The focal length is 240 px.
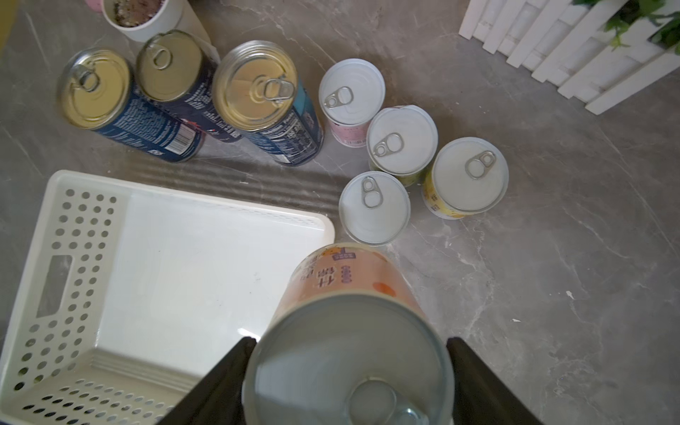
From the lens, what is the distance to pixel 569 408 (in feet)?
0.88

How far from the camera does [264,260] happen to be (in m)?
0.32

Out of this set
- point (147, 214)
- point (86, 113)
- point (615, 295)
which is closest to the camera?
point (86, 113)

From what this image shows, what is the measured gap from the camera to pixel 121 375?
1.050 ft

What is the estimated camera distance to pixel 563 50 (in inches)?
10.42

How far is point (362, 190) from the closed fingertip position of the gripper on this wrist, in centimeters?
18.0

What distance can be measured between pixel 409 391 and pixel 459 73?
0.36 metres

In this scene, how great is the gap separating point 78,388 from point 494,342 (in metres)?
0.51

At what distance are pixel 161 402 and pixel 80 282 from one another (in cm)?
18.2

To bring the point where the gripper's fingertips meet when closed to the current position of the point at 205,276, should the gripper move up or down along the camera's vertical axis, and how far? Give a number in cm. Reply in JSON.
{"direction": "down", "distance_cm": 3.0}

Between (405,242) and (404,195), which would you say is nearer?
(404,195)

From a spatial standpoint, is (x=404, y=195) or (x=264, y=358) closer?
(x=264, y=358)

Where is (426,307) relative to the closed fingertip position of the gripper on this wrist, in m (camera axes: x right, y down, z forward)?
(0.098, 0.058, 0.202)

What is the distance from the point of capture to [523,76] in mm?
315

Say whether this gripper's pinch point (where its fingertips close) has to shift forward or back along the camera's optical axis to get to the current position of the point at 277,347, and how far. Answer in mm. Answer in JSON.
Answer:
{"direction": "back", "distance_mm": 22}

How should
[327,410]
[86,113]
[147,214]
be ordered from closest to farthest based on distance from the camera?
[327,410], [86,113], [147,214]

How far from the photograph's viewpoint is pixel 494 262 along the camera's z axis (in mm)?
294

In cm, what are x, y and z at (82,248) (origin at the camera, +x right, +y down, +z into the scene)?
(-34.4, 4.2, 31.0)

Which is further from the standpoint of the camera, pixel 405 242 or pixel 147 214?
pixel 147 214

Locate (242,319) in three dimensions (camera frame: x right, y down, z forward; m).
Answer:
(-0.138, 0.131, 0.318)

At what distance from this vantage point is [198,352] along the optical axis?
31.8cm

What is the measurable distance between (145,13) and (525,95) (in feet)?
1.60

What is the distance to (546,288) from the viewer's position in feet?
0.94

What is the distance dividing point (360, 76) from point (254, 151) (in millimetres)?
176

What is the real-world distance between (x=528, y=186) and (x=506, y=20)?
7.25 inches

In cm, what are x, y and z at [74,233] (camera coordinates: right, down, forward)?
(-34.4, 2.3, 30.1)

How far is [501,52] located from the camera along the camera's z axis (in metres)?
0.32
